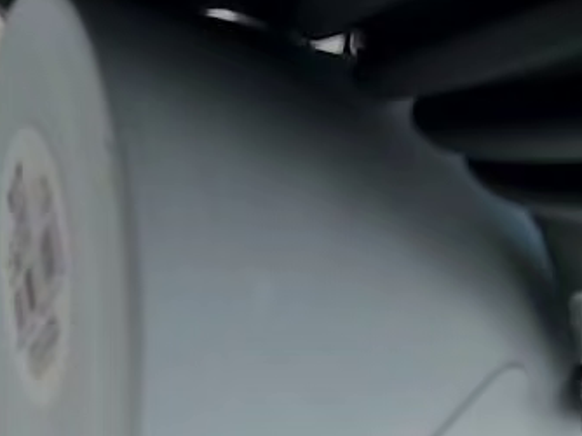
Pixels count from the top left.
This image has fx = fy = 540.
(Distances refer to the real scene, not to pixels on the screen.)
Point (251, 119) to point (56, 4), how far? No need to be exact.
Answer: The distance is about 25 millimeters.
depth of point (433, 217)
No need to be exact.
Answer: Close to 74 millimeters.
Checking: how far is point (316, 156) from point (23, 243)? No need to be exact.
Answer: Best guess: 40 millimeters.
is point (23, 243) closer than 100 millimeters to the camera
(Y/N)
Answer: Y.
